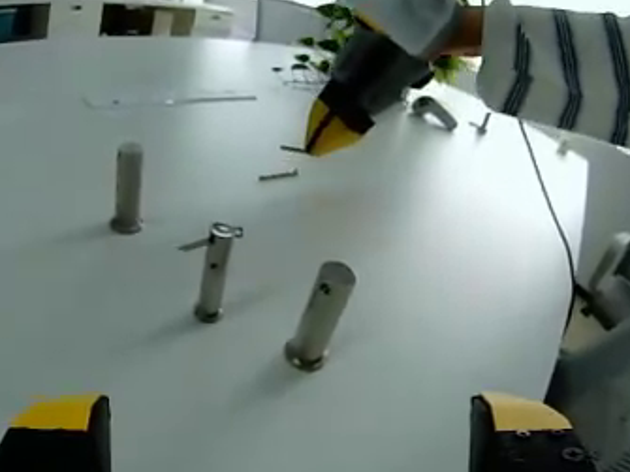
In this picture, how far from the camera is point x=360, y=76 (m)? Just the number. -> 0.313
What's the length of the vector from point x=465, y=224 to point x=307, y=433 (m)? Just the number. -> 0.351
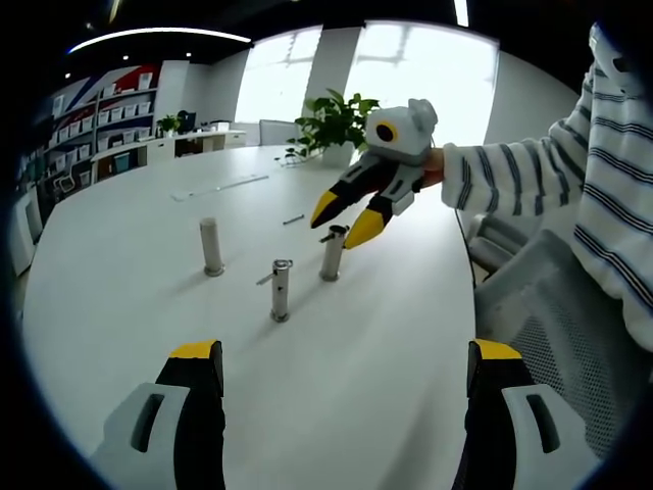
In this picture, how far from the camera is point x=383, y=266 (m)? Just the number. -> 0.309
What's the length of the vector from point x=383, y=266 to point x=273, y=152 (m)? Just the number. -> 0.982
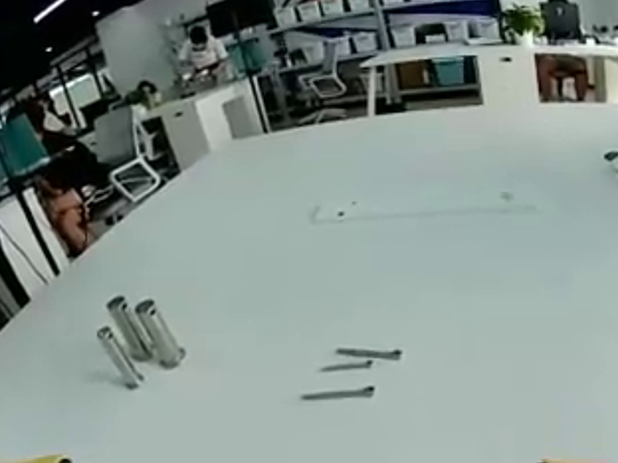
In this picture, how far from the camera is point x=351, y=82 (m)? Just the number. -> 4.737
What's the length of the vector from point x=460, y=323 to point x=129, y=272 (m)? Just the number. -> 0.455
